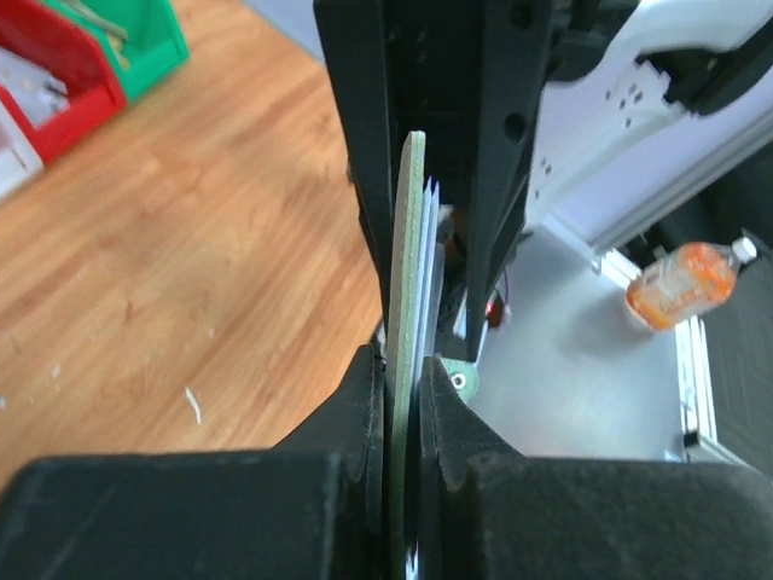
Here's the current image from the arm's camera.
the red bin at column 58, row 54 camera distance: 19.7 in
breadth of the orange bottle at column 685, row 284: 4.2 in
